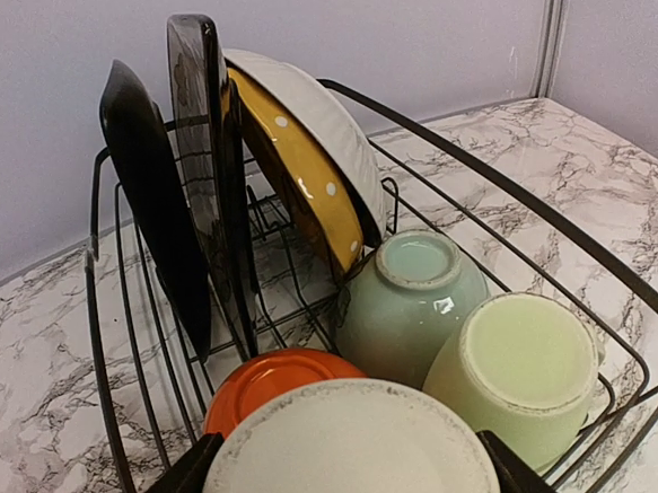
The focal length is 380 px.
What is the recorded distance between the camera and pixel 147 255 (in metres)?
0.371

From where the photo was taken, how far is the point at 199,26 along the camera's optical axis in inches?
5.01

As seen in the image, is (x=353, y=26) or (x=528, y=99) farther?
(x=528, y=99)

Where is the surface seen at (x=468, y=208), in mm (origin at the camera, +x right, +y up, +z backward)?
(150, 42, -389)

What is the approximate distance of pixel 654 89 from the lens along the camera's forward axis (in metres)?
0.450

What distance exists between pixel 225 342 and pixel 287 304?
6.1 centimetres

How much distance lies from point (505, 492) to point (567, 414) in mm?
62

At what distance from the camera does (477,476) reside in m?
0.066

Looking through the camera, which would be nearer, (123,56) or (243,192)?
(243,192)

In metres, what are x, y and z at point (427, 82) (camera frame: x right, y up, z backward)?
(0.152, 0.259, -0.551)

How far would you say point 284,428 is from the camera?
7.9cm

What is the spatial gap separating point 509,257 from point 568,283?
6.2 cm

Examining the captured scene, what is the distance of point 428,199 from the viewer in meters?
0.404

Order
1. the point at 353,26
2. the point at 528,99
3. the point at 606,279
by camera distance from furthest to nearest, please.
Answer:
the point at 528,99, the point at 353,26, the point at 606,279

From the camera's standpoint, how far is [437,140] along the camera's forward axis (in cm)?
27.3

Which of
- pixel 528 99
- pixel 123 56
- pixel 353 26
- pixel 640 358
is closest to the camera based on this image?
pixel 640 358

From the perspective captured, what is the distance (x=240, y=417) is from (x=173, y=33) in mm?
276

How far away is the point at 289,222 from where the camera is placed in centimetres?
38.0

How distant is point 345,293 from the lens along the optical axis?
248 mm

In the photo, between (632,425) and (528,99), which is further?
(528,99)

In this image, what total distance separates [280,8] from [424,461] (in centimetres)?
46.2

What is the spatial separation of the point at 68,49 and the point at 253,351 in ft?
1.190

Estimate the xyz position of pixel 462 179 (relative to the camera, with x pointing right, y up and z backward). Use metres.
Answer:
(0.157, 0.079, -0.428)
